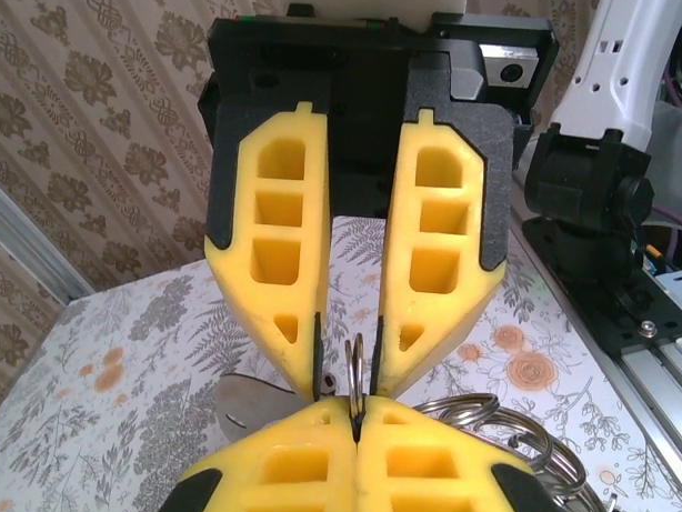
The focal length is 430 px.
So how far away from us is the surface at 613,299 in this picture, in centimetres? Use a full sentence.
In this image, the depth of the surface at 613,299 is roughly 37.8 centimetres.
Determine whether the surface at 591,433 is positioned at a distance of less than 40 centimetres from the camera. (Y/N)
Y
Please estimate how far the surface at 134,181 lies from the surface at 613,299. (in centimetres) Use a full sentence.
distance from the surface at 134,181 to the surface at 613,299 is roughly 66.6 centimetres
